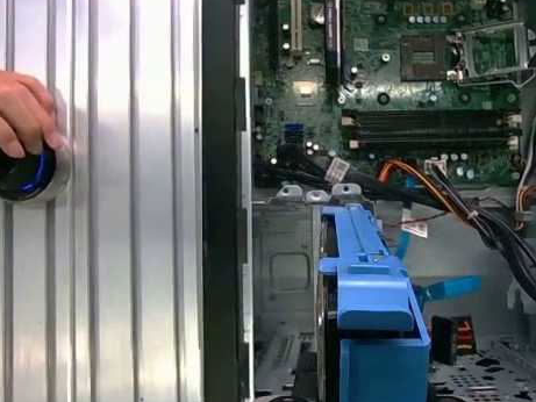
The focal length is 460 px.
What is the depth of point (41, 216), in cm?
43.2
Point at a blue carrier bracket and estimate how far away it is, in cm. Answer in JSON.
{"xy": [372, 278], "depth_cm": 11.4}
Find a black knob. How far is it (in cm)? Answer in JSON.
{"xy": [13, 179], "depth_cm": 38.8}
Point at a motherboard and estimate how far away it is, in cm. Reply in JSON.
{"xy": [393, 41], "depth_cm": 42.7}
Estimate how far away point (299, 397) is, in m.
0.12
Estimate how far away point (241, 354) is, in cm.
25.8
